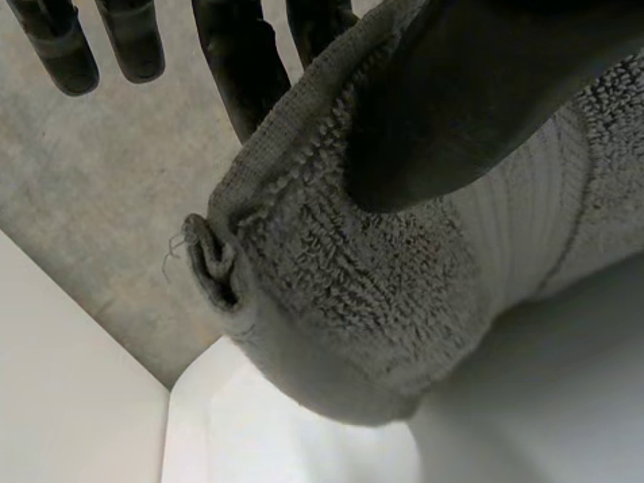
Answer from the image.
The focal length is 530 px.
Looking at point (69, 301) and point (208, 412), the camera sits closer to point (208, 412).
Looking at point (235, 425) and point (118, 196), the camera sits closer to point (235, 425).
Measured from the camera, point (49, 242) is 662 millimeters away.
Point (178, 267) has a depth from the camera of 705 millimeters.
Point (69, 301) lies at a distance from point (235, 425) of about 300 millimeters.
Seen from the camera, point (29, 217) lies at a depth of 651 millimeters.
